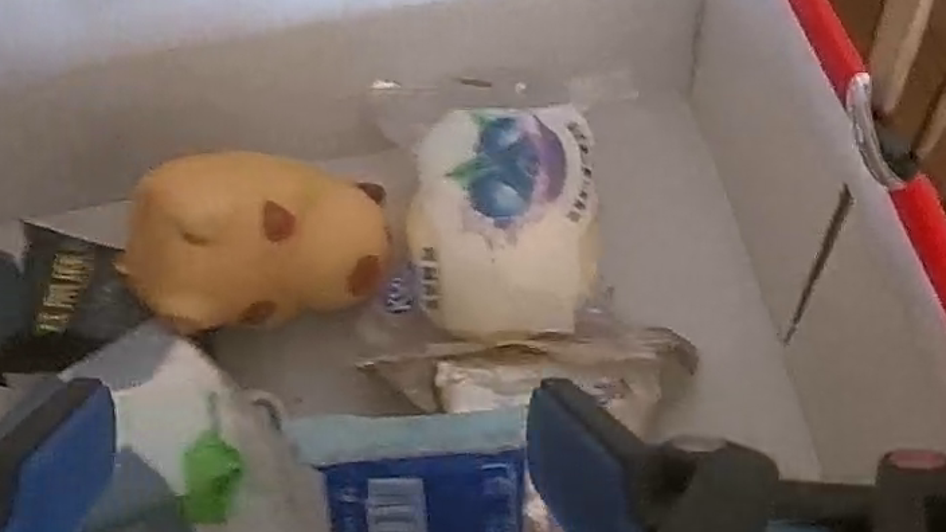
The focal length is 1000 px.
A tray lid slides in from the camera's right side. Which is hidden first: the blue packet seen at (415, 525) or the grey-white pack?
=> the blue packet
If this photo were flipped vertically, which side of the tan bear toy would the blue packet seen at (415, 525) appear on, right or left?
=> right
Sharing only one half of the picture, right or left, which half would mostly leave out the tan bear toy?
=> right
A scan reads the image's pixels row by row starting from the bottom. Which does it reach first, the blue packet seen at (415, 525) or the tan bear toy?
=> the blue packet
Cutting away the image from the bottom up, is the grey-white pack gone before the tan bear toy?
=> yes
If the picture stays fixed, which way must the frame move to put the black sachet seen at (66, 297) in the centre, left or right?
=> left
